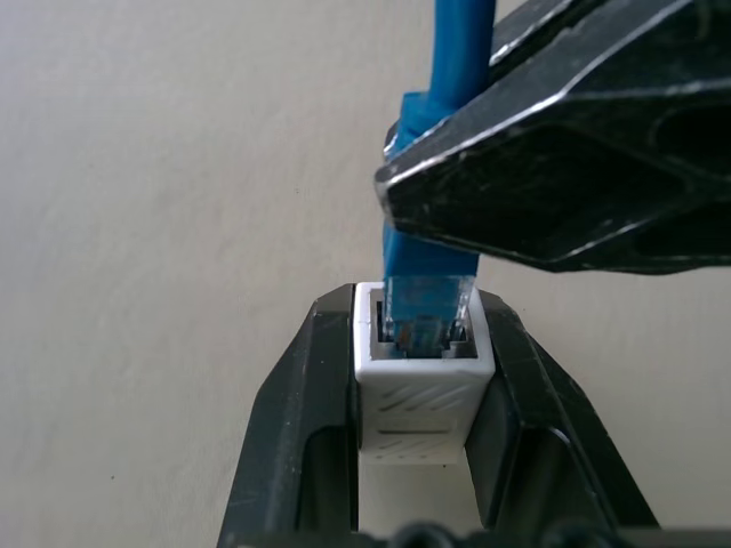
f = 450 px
Q1. The spot at (472, 370) — depth? Reply in plain English.
A1. About 66 mm from the camera.

Q2. From this vantage point, how far off is the spot at (288, 159)? Reply in plain English.
A2. Estimated at 130 mm.

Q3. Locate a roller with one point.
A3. I don't see any roller in this image.

Q4. The spot at (601, 298) or the white coupler, farther from camera? Reply in plain English.
A4. The spot at (601, 298) is the more distant one.

